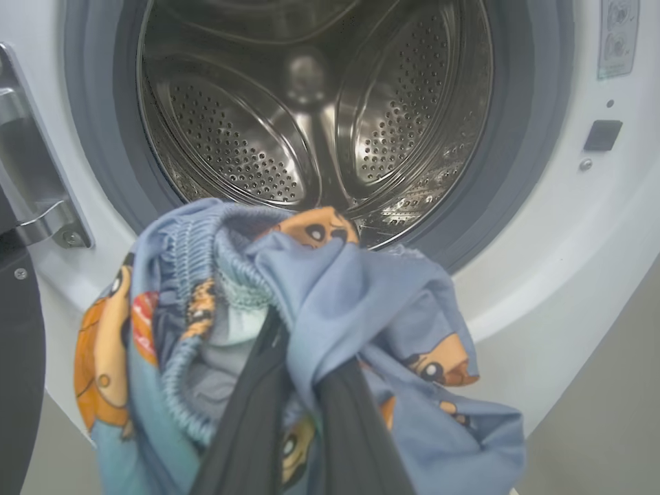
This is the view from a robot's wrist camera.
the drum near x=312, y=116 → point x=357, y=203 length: 18.1 cm
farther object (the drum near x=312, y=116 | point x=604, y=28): The drum near x=312, y=116
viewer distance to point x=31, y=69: 17.7 cm
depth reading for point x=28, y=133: 19.2 cm
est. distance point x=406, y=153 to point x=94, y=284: 50.8 cm
